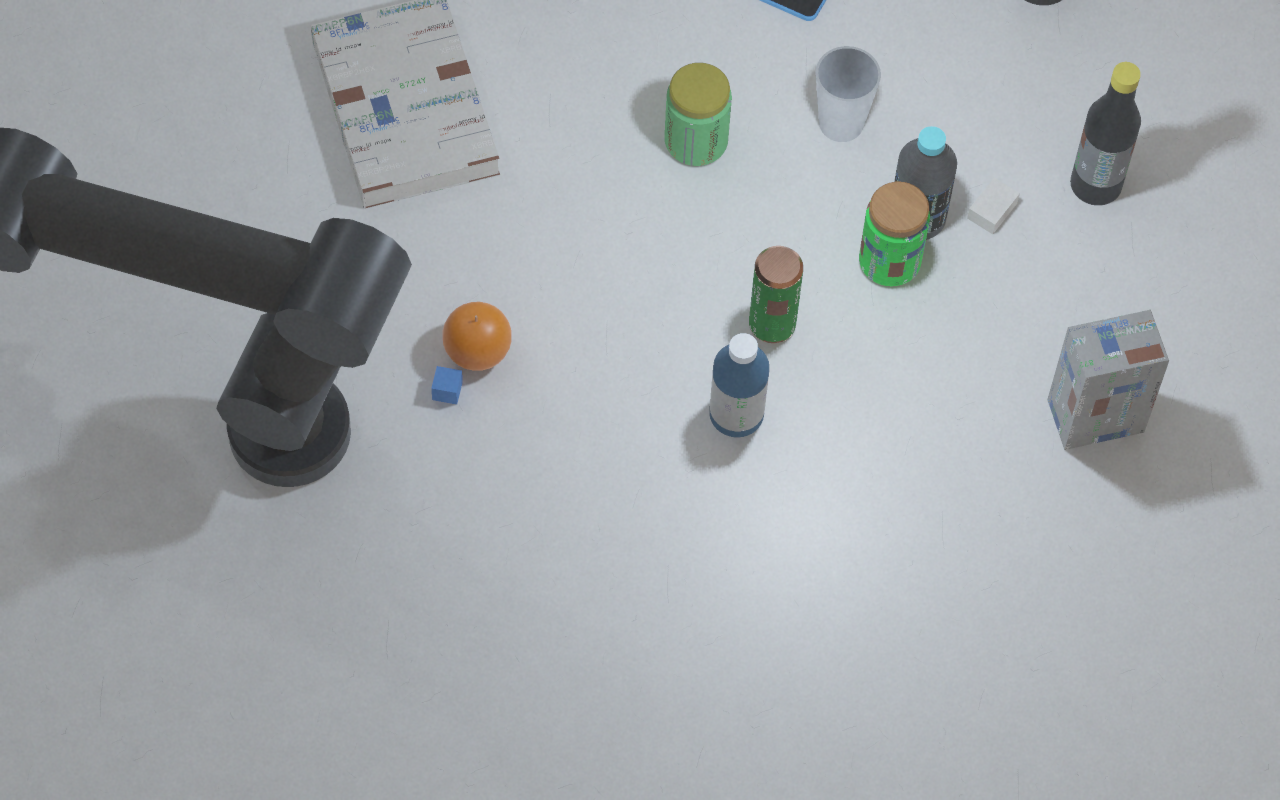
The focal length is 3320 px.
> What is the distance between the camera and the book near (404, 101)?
379 cm
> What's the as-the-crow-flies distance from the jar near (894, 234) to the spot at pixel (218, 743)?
91 cm
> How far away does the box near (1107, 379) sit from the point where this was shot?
351 cm
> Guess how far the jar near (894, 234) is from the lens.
363 cm
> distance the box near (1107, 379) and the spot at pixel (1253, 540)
26 cm
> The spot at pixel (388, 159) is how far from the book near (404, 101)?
8 cm
